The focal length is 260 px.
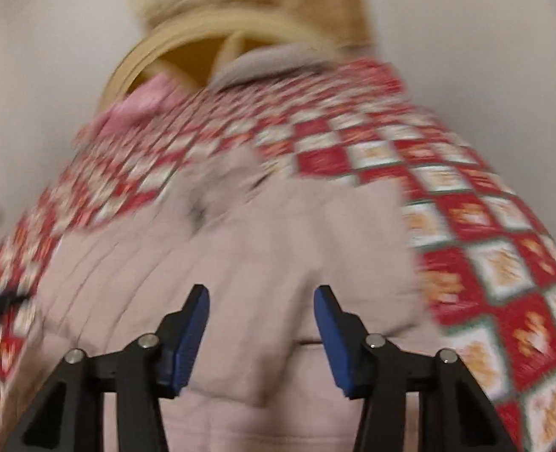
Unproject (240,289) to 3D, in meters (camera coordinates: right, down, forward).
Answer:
(-0.034, 0.059, 0.232)

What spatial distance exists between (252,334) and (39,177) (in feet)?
7.09

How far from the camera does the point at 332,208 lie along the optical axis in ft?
0.94

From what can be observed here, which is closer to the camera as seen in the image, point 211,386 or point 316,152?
point 211,386

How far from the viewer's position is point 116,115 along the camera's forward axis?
108.0 centimetres

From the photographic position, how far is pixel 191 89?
1400mm

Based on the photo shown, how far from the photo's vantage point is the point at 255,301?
0.22m

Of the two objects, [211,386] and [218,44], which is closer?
[211,386]

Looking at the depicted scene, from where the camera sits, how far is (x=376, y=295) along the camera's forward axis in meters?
0.19

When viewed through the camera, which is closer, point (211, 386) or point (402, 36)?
point (211, 386)

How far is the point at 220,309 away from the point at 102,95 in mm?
1930

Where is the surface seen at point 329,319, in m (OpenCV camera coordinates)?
(0.020, 0.036, 0.094)

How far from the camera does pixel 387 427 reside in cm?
4.3

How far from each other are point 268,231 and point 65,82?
216.1 centimetres

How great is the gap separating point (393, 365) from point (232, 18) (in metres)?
1.65

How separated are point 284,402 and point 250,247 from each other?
166mm

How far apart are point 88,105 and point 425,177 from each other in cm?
211.8

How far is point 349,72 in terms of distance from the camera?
42.72 inches

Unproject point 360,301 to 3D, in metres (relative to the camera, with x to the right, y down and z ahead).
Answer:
(0.067, 0.060, 0.195)

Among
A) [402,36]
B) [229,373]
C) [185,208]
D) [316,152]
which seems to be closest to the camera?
[229,373]

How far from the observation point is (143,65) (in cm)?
126.0

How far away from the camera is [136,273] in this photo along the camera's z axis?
271 mm

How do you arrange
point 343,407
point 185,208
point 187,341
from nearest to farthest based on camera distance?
point 187,341 → point 343,407 → point 185,208
